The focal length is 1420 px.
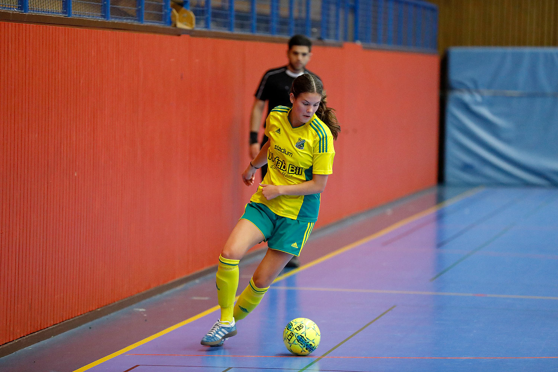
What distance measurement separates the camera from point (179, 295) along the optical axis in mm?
12719

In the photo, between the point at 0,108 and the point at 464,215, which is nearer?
the point at 0,108

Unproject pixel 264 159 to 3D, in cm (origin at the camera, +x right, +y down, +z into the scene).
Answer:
(-10, -18, 980)

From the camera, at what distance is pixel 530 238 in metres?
18.1

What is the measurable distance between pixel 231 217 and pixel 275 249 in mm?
5653

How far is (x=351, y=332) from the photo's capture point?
10.5m

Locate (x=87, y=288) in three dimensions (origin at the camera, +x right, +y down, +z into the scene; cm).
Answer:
(-146, 78, 1085)

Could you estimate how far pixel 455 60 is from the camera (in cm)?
2914

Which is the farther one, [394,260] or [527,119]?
[527,119]

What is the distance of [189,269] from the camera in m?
13.7

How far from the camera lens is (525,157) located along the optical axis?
93.6 ft

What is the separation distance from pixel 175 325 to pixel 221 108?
401 cm

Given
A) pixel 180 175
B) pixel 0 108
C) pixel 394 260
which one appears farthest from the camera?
pixel 394 260

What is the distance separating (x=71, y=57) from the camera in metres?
10.2

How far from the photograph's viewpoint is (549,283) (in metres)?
13.6

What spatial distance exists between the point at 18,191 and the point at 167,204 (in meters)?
3.60

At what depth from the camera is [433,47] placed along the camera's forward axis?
29.6 m

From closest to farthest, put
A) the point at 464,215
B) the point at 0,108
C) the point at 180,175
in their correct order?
the point at 0,108, the point at 180,175, the point at 464,215

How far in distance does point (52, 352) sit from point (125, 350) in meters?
0.49

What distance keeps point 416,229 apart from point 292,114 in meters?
10.3

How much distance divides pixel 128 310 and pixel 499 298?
10.8ft

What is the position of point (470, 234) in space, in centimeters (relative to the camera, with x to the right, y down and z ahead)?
(251, 63, 1872)
